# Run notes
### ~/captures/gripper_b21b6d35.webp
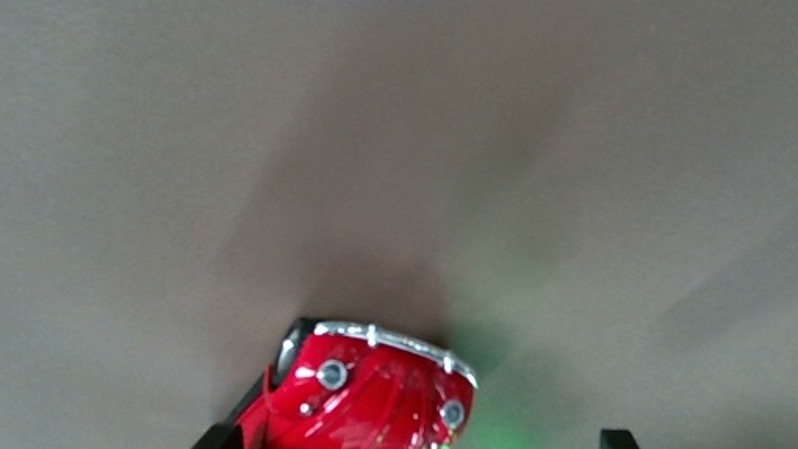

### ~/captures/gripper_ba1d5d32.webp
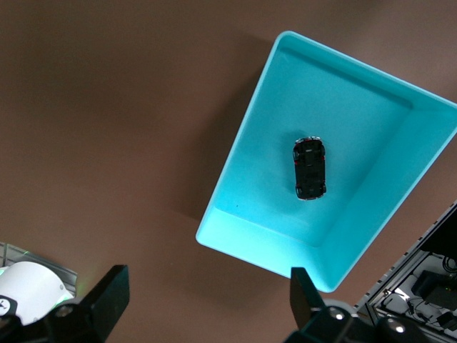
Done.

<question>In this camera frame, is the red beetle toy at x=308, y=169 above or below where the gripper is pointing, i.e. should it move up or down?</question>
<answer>As shown by the wrist cam, the gripper reaches the red beetle toy at x=308, y=169 in aim by moving up.</answer>
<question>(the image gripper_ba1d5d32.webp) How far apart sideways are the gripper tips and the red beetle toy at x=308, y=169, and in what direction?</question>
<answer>To be in line with the red beetle toy at x=308, y=169, the fingertips should slide 13.9 centimetres to the right.</answer>
